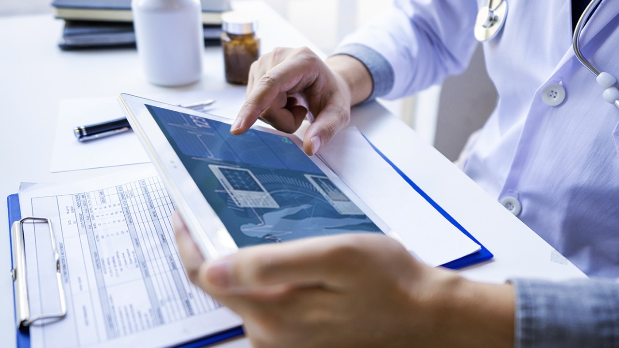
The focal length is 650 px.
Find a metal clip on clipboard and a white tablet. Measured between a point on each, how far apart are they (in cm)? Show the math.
Metal clip on clipboard: pixel (22, 275), depth ≈ 44.6 cm
White tablet: pixel (243, 181), depth ≈ 48.5 cm
Offset across the image ≈ 16.2 cm
Depth offset = 48.5 − 44.6 = 3.9 cm
Distance = √(offset across the image² + depth offset²) = √(16.2² + 3.9²) = 16.7 cm
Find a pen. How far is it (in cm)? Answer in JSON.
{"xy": [120, 125], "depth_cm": 65.5}
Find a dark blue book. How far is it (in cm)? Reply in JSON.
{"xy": [114, 35], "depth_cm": 86.9}
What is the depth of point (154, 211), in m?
0.513
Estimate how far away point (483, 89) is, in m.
1.194
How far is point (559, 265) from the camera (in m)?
0.484
